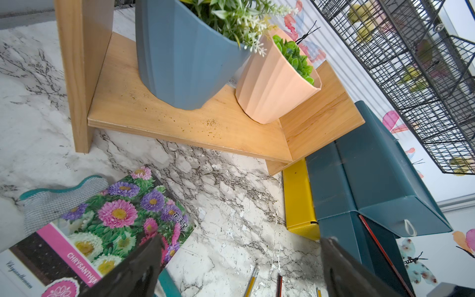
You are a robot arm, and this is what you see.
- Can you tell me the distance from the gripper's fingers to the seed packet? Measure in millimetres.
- 168 mm
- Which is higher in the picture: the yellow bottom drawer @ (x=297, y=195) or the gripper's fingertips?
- the yellow bottom drawer @ (x=297, y=195)
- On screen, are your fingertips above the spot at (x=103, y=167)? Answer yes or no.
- no
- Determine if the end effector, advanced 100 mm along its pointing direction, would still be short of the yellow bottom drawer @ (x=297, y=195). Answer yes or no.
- yes
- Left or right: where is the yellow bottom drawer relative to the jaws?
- right
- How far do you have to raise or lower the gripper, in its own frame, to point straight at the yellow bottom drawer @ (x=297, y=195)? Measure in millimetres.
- 159 mm down
